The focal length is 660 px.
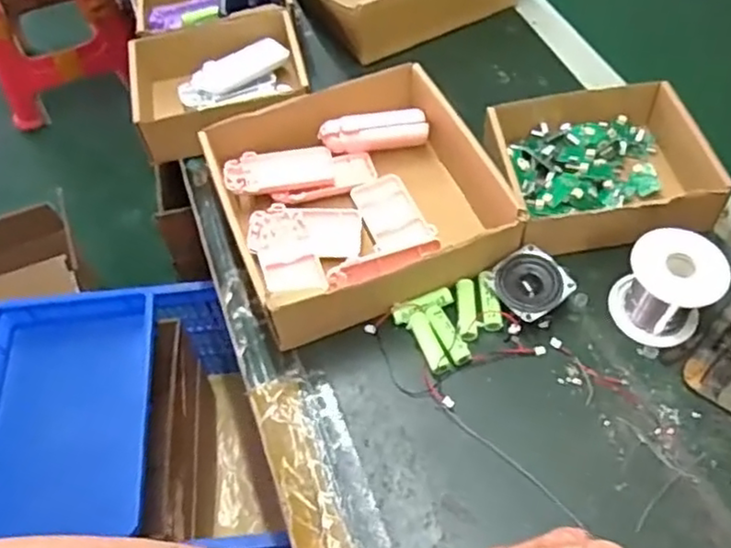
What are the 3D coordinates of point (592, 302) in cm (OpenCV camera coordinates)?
(17.6, 2.3, 51.5)

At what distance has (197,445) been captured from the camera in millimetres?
1062

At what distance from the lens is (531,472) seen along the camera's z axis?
1.477ft

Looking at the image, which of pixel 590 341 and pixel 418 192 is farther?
pixel 418 192

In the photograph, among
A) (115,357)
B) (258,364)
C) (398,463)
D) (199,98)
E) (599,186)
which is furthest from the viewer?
(115,357)

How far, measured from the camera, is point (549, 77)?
662 millimetres

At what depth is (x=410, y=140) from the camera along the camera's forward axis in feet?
1.952

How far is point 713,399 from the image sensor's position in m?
0.465

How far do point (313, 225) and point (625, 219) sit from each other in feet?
0.810

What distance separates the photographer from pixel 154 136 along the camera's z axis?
23.67 inches

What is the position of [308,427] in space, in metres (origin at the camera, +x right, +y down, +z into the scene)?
(-0.041, 0.111, 0.479)

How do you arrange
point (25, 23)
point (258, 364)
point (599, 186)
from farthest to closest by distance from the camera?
point (25, 23) > point (599, 186) > point (258, 364)

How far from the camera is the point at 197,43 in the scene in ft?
2.214

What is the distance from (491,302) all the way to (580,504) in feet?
0.514

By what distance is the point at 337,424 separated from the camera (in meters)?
0.477

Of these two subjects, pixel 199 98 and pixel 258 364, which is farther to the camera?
pixel 199 98

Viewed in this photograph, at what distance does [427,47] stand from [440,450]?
43.0 cm

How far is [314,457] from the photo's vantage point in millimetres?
464

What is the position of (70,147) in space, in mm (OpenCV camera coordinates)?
(-719, -308, 1614)

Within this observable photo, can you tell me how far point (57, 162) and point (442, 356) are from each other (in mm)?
1454

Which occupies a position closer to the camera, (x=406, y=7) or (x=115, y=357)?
(x=406, y=7)

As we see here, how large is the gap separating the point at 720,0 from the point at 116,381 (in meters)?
0.977

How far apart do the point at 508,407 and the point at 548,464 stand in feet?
0.155
